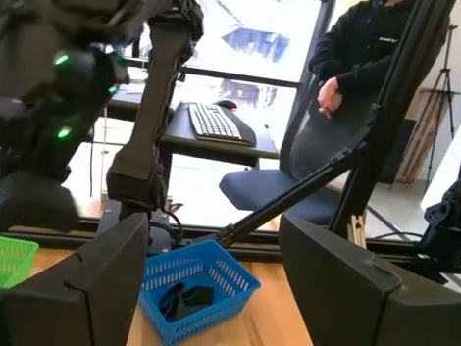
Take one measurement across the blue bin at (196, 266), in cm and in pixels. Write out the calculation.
Real size ~ 11.6 cm
Opposite edges: (177, 249), (214, 324)
Size in the image = sqrt((214 - 177)**2 + (324 - 249)**2) = 84 px
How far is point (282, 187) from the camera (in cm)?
153.6
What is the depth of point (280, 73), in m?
3.198
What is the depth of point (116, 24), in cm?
26.5
